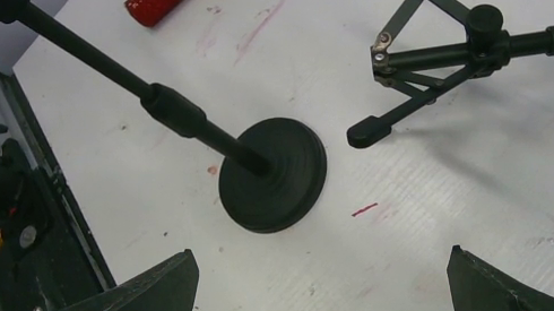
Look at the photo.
What's the remaining forward stroke to the small tripod stand at (488, 49), in cm? Return JSON.

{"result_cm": 17}

Sideways, where's the small tripod stand at (488, 49) compared to the fingertips, in cm? Return JSON. Use signs: + is right.

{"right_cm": 10}

